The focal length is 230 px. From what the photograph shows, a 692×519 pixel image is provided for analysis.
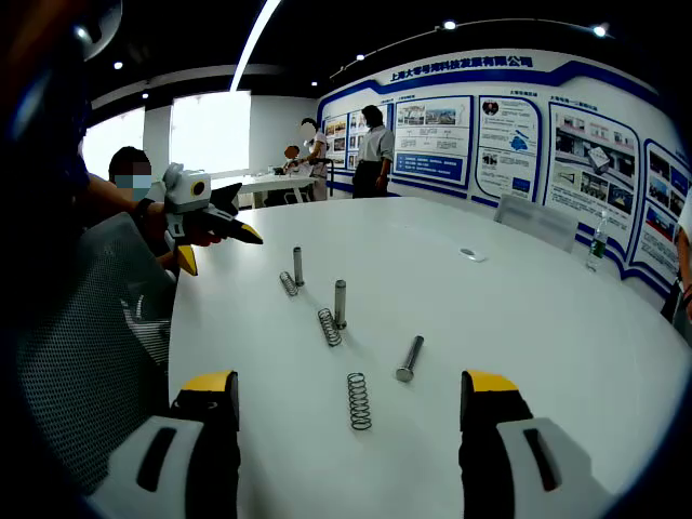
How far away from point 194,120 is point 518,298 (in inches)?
198.89

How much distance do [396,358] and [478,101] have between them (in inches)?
98.89

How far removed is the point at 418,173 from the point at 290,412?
282.2 centimetres

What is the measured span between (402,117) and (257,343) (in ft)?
10.120

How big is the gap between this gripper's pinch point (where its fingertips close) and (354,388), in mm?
69

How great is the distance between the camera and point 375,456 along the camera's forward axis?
0.397 feet

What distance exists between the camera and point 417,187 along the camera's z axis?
8.505ft

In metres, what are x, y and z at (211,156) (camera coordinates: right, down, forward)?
(-2.682, -2.152, 3.434)

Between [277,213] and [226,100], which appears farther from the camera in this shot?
[226,100]

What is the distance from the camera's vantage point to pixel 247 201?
4.128 meters

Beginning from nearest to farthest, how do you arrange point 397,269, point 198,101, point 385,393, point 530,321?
1. point 385,393
2. point 530,321
3. point 397,269
4. point 198,101

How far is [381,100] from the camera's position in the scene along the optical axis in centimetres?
261.0

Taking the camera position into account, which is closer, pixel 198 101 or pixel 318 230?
pixel 318 230

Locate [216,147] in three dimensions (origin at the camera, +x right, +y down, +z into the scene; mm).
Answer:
(-2580, -2321, 3420)

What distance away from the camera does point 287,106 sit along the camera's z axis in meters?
3.787

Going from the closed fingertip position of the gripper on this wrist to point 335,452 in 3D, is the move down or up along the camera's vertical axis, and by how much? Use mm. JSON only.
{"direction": "down", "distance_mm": 71}

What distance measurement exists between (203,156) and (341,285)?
472.0 cm

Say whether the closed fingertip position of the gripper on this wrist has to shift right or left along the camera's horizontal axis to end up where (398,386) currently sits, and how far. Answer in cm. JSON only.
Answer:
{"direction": "right", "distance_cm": 3.9}

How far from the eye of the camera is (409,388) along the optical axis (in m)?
0.179

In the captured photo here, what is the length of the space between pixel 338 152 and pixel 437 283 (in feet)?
13.412

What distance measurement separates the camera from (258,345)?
21.9 centimetres

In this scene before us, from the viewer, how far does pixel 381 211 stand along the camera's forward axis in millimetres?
839

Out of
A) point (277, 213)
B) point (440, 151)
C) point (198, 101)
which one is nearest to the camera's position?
point (277, 213)

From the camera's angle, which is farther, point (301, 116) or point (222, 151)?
point (301, 116)

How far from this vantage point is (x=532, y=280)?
37.9 cm

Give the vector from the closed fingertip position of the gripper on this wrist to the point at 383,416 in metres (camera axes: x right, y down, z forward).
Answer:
(0.023, 0.058, 0.028)

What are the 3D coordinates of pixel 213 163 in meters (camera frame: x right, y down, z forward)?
(-2.654, -2.016, 3.526)
